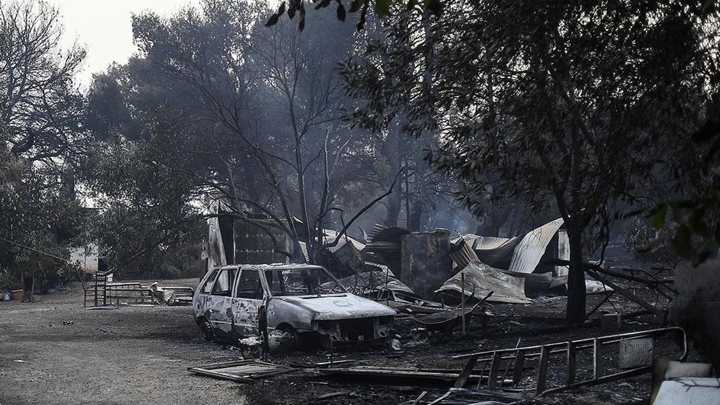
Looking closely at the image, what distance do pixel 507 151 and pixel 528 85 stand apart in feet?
2.96

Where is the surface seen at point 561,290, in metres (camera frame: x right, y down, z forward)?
(7.27, 3.18, 28.23)

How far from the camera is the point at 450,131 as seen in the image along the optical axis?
9.80 m

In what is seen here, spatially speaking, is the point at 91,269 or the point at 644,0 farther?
the point at 91,269

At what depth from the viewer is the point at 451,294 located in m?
23.8

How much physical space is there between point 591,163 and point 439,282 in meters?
17.1

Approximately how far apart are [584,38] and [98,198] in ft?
92.0

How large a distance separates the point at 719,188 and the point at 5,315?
2202 centimetres

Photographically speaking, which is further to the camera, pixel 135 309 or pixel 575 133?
pixel 135 309

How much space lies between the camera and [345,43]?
42197 mm

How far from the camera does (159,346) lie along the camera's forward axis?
14.1m

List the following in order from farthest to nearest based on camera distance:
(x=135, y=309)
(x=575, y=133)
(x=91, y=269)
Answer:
(x=91, y=269) > (x=135, y=309) > (x=575, y=133)

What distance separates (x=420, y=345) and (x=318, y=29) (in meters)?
32.4

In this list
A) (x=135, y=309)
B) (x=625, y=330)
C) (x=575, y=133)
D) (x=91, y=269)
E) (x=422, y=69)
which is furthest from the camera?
(x=91, y=269)

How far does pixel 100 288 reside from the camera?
107 feet

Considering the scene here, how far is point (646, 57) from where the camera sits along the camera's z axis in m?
8.06

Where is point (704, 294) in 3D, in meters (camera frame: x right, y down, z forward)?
(3.17, 0.85, 7.19)

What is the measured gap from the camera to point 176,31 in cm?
4415

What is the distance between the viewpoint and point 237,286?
1344cm

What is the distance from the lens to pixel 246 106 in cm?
2874

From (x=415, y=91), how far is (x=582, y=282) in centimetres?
694

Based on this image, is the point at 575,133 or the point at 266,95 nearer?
the point at 575,133

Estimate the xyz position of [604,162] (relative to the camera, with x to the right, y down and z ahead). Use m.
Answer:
(2.70, -0.44, 8.67)
